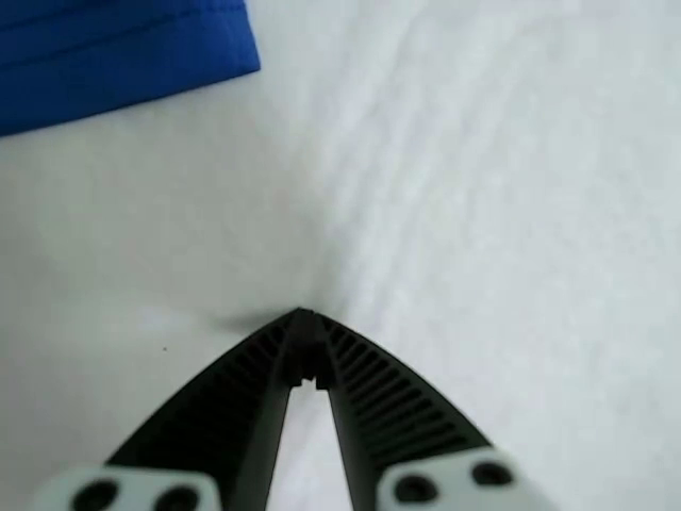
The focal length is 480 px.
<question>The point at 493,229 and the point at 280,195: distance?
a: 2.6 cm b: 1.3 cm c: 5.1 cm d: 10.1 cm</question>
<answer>c</answer>
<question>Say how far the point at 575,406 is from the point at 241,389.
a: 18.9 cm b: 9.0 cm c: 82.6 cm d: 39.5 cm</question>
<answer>b</answer>
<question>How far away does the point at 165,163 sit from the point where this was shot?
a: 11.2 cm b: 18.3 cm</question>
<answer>a</answer>
